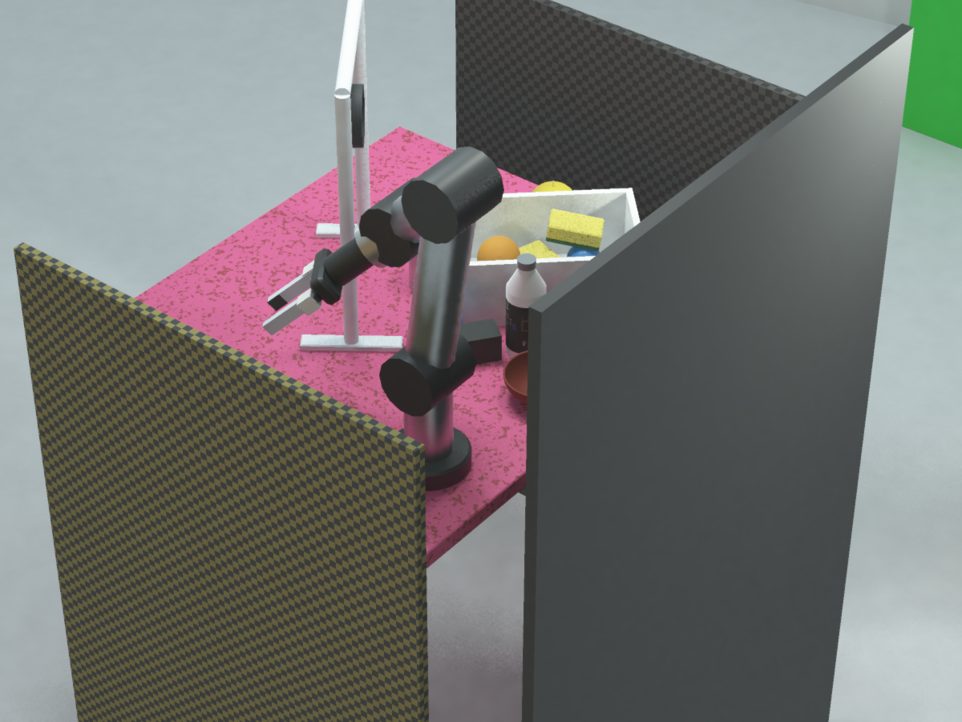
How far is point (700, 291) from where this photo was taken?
11.029 feet

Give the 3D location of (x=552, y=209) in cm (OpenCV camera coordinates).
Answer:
(11.6, -24.5, 398.4)

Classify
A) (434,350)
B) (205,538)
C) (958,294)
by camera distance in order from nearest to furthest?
(434,350), (205,538), (958,294)

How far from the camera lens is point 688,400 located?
346.4 centimetres

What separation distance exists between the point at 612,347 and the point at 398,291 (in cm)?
83.8

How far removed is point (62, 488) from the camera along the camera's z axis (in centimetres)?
396.8

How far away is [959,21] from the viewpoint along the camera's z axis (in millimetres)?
5838

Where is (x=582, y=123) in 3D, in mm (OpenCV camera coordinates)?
(180, -422, 4356)

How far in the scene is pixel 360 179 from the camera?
4043 millimetres

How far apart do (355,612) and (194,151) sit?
260.9 cm

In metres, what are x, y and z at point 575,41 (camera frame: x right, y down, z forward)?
(0.164, -0.556, 4.271)

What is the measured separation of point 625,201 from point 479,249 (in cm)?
27.1

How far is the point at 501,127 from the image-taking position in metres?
4.493

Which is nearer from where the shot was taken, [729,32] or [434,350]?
[434,350]

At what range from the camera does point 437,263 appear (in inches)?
131.96

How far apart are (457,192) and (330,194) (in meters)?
0.989

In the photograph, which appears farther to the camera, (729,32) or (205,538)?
(729,32)

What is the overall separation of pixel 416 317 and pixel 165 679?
959 millimetres

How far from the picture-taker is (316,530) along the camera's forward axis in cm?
356.7

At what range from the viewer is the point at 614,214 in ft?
13.231

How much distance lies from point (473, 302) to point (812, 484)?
2.045 feet

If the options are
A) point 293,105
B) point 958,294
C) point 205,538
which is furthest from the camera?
point 293,105

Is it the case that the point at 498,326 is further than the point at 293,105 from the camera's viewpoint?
No
